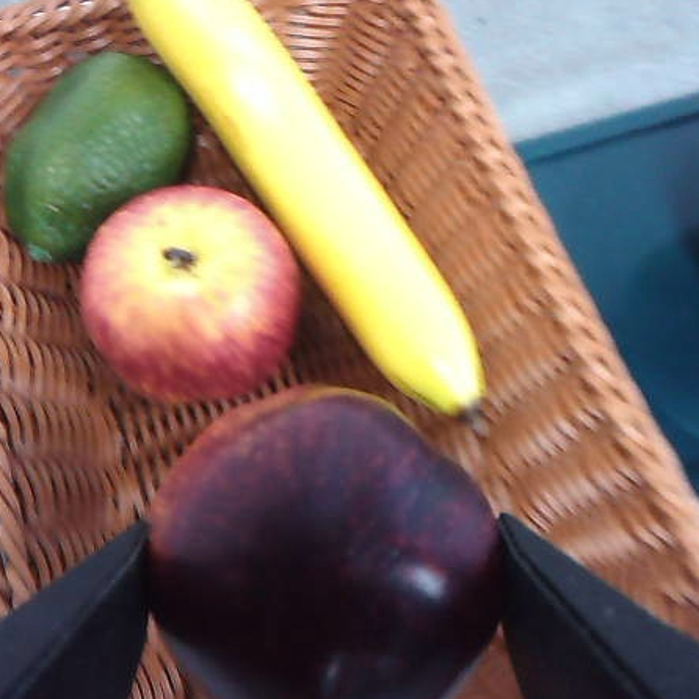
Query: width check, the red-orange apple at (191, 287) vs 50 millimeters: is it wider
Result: yes
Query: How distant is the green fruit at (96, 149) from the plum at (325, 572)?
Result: approx. 195 millimeters
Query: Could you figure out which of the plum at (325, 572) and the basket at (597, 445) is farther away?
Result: the basket
